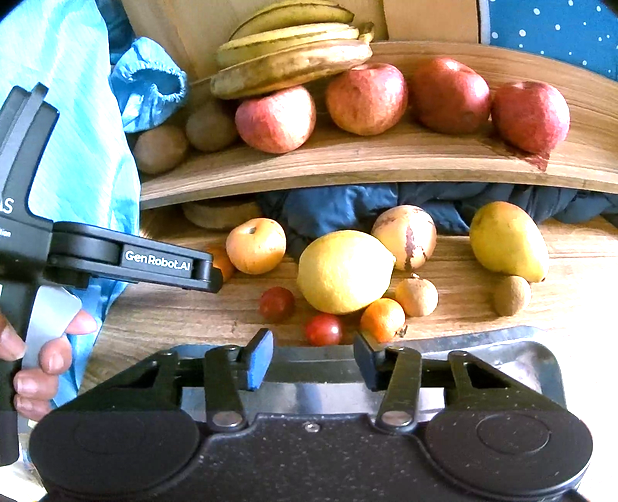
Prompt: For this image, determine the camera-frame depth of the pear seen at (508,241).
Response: 6.3 in

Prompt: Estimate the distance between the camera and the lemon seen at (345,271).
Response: 6.7 in

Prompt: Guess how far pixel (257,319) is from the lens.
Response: 8.5 in

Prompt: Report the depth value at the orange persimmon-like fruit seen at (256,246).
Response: 8.4 in

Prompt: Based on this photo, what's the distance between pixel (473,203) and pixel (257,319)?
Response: 7.7 in

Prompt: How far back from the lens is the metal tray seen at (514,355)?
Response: 5.6 in

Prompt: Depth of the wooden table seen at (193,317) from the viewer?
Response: 9.0 in

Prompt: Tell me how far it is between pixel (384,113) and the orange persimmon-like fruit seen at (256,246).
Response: 5.5 in

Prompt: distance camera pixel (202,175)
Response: 9.3 in

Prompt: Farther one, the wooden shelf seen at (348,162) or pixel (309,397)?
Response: the wooden shelf seen at (348,162)

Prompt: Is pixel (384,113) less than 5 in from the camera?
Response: no

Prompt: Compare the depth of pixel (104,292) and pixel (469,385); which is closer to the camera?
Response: pixel (469,385)

